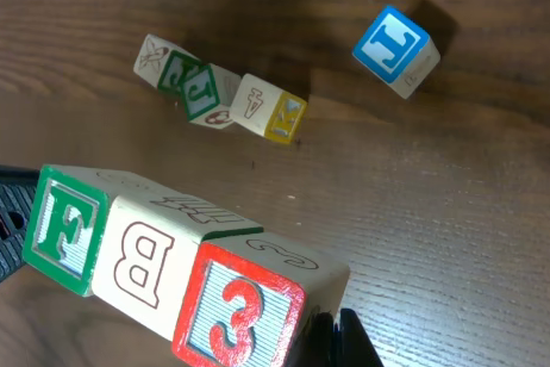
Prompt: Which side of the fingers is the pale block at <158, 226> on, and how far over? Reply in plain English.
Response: Centering the tool tip on the pale block at <158, 226> calls for a sideways translation of 1.6 inches to the left.

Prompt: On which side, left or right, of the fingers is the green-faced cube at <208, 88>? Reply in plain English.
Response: From the hand's current position, the green-faced cube at <208, 88> is to the left.

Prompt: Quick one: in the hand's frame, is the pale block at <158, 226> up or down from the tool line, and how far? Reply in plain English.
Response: In the end effector's frame, the vertical correction needed to align with the pale block at <158, 226> is 1.0 inches up.

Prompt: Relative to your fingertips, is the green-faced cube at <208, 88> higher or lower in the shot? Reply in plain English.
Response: The green-faced cube at <208, 88> is higher in the shot.

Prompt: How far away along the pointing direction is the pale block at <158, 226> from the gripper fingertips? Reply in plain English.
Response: Along the gripper's pointing direction, the pale block at <158, 226> lies ahead of the fingertips by 0.4 inches.

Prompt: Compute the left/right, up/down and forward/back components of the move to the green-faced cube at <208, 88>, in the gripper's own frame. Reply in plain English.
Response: The TCP reaches the green-faced cube at <208, 88> after a tool-frame translation of 3.0 inches to the left, 1.4 inches up and 7.0 inches forward.

